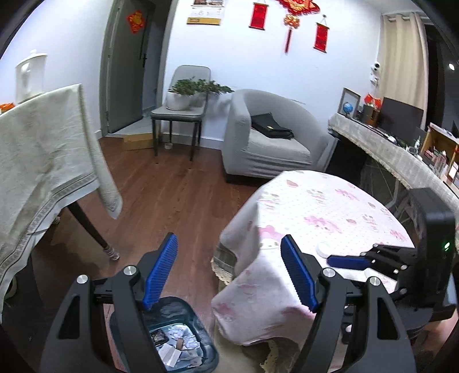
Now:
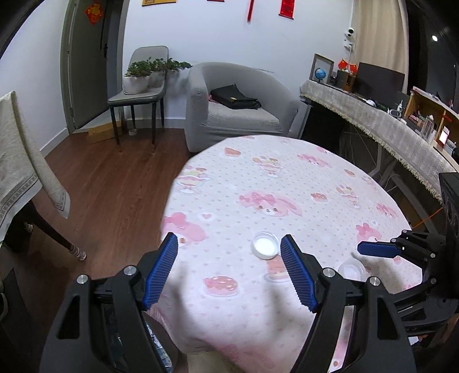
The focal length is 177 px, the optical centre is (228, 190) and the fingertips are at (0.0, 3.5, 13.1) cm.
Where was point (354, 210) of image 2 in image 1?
[374, 232]
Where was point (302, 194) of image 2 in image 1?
[341, 219]
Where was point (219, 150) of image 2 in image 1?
[282, 181]
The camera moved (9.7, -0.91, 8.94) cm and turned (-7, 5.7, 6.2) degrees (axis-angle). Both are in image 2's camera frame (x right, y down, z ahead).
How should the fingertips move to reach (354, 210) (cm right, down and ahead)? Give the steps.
Match in image 1: (374, 232)
Lens distortion: too large to triangulate
Estimated depth: about 24.4 cm
Right of the camera: about 21.6 cm
Down from the camera: about 3.4 cm
From the fingertips = (right, down, depth) - fingertips = (21.6, 3.4, 24.4) - (0.0, 3.5, 13.1) = (21.6, -0.1, 11.3) cm
Between the fingers? no
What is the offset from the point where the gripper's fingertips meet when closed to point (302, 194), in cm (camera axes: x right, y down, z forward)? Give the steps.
Match in image 1: (341, 219)
Lens distortion: too large to triangulate
Estimated depth: about 25.4 cm
Right of the camera: about 11.4 cm
Down from the camera: about 0.6 cm
From the fingertips = (right, down, depth) - fingertips = (11.4, 0.6, 25.4) - (0.0, 3.5, 13.1) = (11.4, -2.9, 12.3) cm
Between the fingers? no
